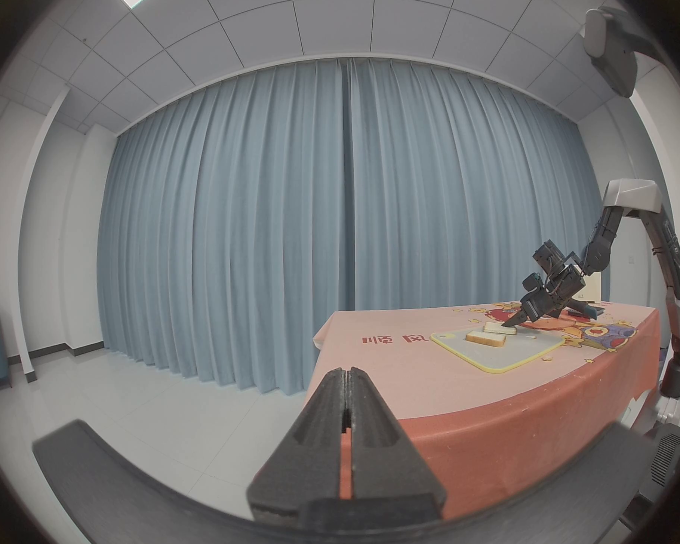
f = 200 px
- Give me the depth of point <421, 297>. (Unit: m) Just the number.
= 1.189
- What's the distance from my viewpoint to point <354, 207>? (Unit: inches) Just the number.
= 45.9
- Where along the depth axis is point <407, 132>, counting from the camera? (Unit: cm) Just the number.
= 118.1
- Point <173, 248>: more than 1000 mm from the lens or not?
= yes
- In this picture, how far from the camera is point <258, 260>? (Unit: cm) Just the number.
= 124.6
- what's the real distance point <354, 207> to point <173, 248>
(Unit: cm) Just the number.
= 145.5
